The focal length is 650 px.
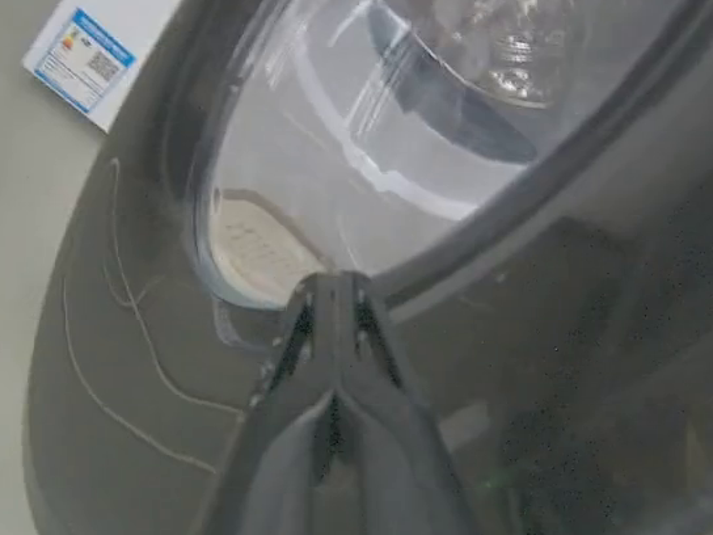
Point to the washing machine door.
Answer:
[691, 256]

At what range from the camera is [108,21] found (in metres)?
0.599

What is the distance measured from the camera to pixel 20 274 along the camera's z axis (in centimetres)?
59.6

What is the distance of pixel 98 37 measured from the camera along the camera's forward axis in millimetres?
616

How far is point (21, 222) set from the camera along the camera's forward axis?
61.5 cm

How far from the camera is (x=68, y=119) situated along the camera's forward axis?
0.688 metres

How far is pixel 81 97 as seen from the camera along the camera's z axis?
678 mm
